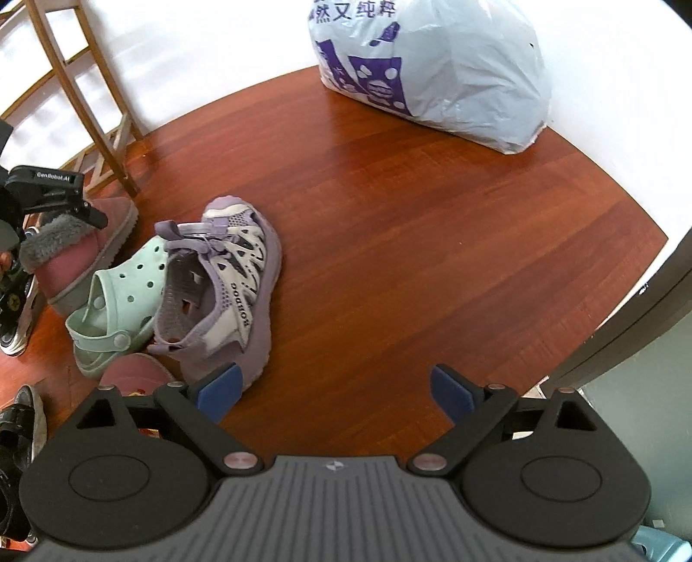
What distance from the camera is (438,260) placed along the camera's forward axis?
11.27 inches

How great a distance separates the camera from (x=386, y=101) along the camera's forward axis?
368mm

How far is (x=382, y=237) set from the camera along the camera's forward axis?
0.308 meters

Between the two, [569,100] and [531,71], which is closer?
[531,71]

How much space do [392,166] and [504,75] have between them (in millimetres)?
186

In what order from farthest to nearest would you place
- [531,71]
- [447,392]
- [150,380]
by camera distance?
[531,71]
[150,380]
[447,392]

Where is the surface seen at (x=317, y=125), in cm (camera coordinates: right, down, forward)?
(-3.0, -24.3, 43.8)

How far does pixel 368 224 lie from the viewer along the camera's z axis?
0.319 m

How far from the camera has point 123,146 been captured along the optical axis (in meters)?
0.409

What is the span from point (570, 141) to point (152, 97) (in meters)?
0.764

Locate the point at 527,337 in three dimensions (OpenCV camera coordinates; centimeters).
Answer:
(16.0, 4.2, 23.6)

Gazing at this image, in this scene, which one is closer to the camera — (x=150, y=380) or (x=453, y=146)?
(x=150, y=380)

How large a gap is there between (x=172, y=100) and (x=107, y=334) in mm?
527

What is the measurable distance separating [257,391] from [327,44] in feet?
1.275

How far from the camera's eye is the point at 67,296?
9.46 inches

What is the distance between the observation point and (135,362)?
23.4 cm

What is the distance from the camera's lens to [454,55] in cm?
27.0

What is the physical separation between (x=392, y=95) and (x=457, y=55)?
3.98 inches

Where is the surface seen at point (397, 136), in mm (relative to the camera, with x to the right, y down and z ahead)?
(82, -207, 401)

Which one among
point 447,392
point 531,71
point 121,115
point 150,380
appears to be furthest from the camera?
point 121,115

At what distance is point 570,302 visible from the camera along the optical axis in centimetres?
24.5

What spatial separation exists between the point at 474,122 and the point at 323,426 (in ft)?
1.230

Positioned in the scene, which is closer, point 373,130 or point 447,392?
point 447,392
